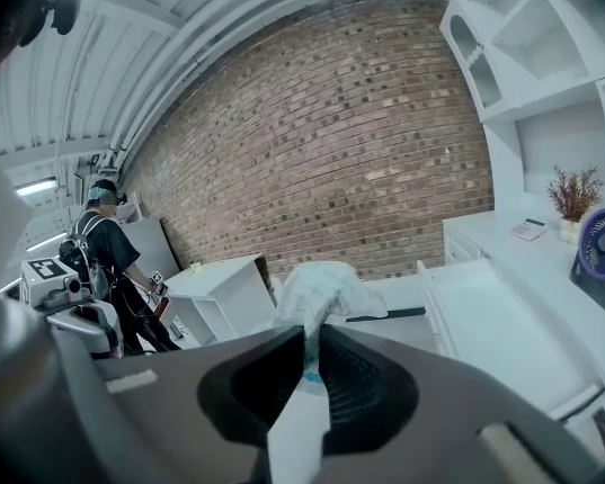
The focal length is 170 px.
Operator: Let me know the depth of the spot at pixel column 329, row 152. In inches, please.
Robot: approx. 40.4 in
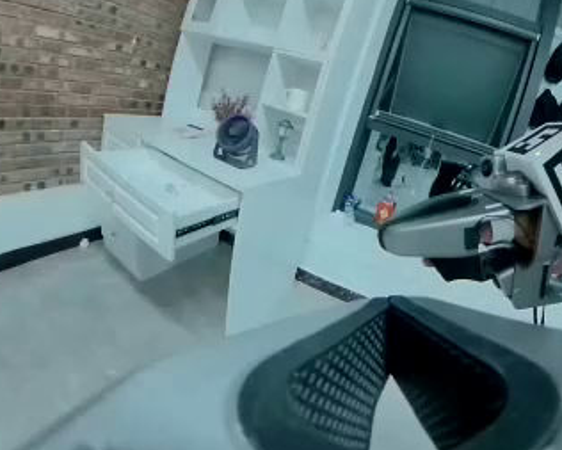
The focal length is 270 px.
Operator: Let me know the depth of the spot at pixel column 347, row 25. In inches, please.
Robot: approx. 36.2 in
